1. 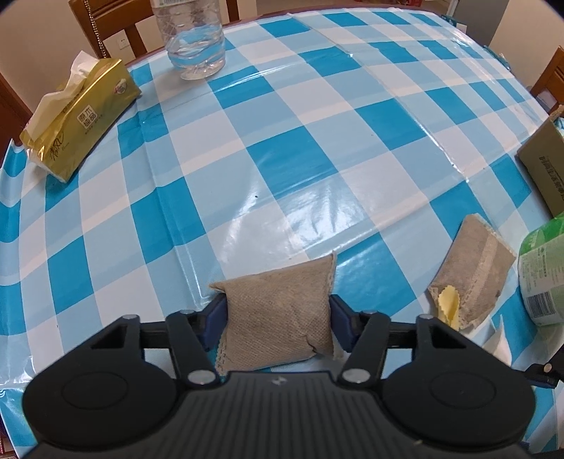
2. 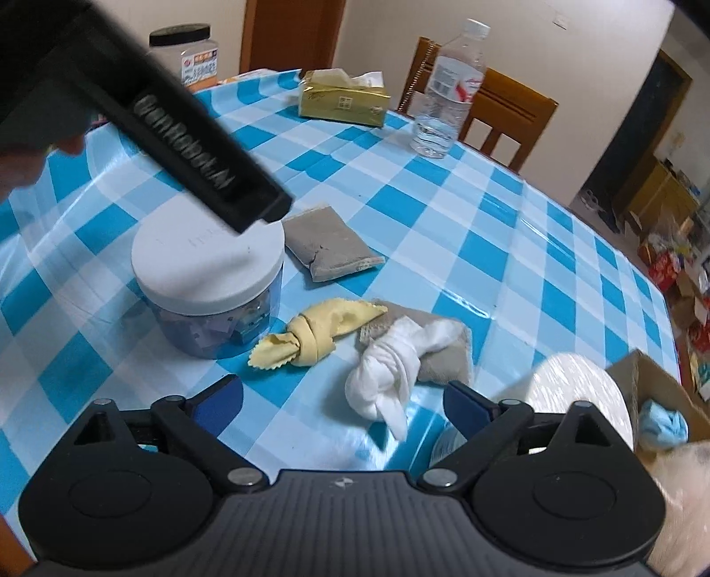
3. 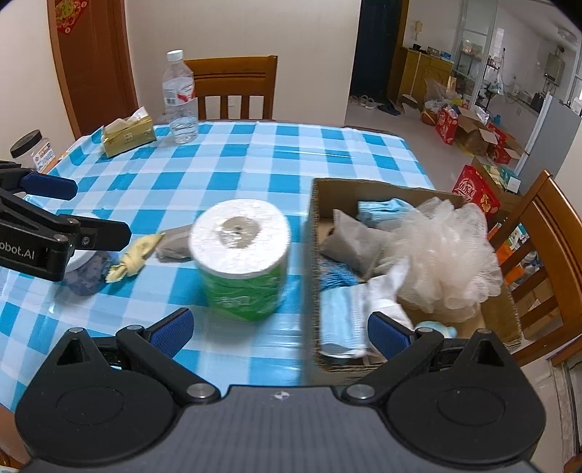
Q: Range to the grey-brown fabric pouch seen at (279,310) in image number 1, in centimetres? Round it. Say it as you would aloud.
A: fourteen centimetres
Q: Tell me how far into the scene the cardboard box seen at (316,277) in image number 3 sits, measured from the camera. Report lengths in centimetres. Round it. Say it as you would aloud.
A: twenty-six centimetres
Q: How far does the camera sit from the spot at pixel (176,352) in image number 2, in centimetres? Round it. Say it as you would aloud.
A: twenty-one centimetres
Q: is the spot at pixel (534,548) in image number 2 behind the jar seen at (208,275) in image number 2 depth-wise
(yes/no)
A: no
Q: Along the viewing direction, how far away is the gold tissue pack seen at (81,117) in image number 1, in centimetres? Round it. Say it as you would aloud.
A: eighteen centimetres
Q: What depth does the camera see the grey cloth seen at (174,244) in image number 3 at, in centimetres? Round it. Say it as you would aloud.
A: thirty-five centimetres
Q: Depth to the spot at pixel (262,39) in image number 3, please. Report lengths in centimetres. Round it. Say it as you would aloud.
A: one hundred fifty-two centimetres
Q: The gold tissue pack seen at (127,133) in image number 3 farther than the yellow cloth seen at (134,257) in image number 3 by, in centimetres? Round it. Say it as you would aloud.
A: nineteen centimetres
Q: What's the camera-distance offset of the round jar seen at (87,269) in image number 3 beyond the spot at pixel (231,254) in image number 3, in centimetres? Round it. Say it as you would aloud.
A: four centimetres
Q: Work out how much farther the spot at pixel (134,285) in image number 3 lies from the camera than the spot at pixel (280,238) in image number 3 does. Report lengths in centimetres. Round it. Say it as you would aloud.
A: seven centimetres
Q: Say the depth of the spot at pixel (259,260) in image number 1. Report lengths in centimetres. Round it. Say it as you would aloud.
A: eighteen centimetres
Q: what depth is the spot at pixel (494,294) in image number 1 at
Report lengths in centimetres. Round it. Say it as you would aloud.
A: fourteen centimetres
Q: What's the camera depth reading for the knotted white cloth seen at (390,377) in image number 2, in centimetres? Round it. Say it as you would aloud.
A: nineteen centimetres
